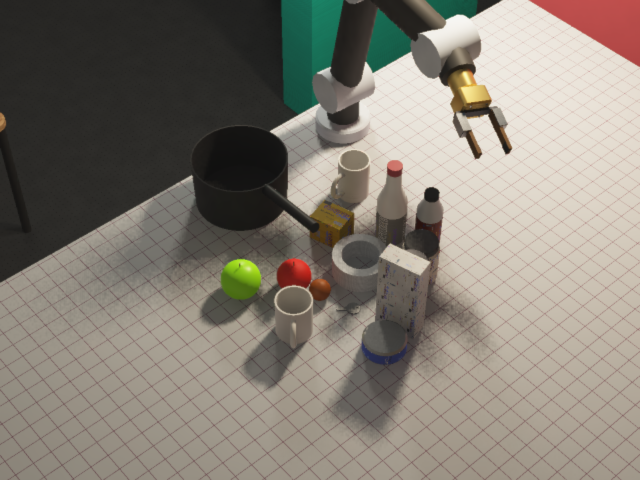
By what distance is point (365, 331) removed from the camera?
213.0cm

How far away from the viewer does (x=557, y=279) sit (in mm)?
2265

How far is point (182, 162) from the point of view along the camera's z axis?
12.585 feet

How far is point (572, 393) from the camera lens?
6.822 ft

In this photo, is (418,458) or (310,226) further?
(310,226)

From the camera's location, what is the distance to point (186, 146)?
12.761ft

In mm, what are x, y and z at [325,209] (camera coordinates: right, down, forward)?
(11, -61, 2306)

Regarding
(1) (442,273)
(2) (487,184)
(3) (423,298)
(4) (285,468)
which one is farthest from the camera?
(2) (487,184)

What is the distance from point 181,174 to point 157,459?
1.920m

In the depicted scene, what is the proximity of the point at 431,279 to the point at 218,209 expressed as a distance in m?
0.452

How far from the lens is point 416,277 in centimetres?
203.4

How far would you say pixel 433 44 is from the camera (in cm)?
216.9

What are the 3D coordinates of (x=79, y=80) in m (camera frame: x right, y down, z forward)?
(-0.866, -0.575, 4.125)

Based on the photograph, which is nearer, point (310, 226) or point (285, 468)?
point (285, 468)

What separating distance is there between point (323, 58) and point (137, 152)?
2.306 ft

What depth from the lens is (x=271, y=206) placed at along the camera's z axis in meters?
2.333

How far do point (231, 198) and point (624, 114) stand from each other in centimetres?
94.9
